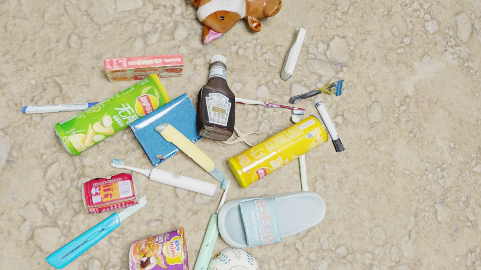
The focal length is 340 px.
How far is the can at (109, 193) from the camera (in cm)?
65.8
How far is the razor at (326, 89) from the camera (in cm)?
82.9
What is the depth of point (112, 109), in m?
0.646
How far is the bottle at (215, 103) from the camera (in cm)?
73.2
